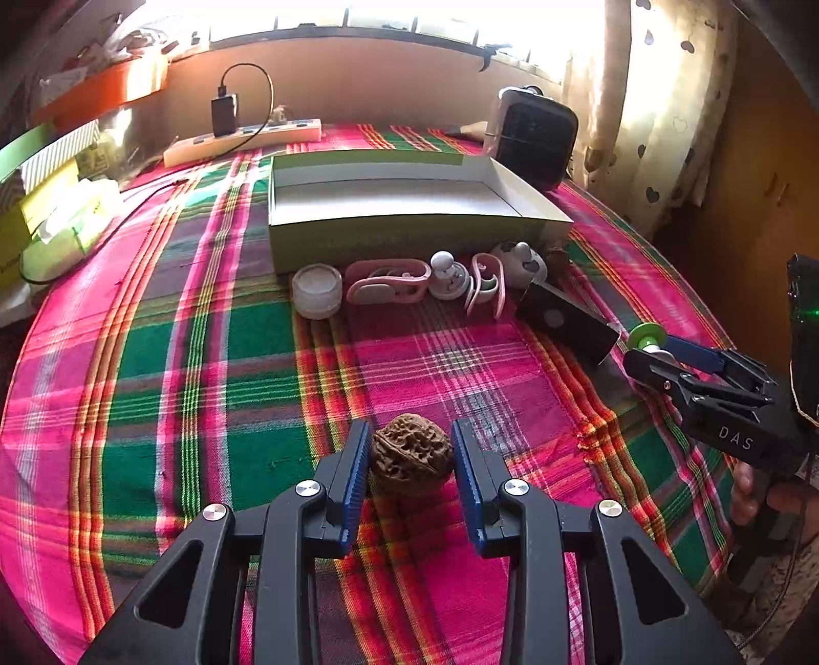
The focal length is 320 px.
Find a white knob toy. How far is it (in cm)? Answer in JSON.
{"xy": [446, 268], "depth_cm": 16.8}
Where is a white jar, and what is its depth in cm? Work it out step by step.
Location: (318, 289)
Endpoints: (292, 291), (342, 291)
Span in pixels = 342 − 292 = 50 px
Physical span ≈ 2.6 cm
Depth = focal length × physical span ÷ span in pixels = 320 × 2.6 ÷ 50 = 16.6 cm
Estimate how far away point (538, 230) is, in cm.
22.5
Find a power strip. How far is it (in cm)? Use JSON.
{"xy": [246, 143], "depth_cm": 34.4}
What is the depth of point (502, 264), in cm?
19.4
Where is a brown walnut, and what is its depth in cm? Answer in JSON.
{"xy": [412, 452], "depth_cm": 9.9}
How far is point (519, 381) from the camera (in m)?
0.160
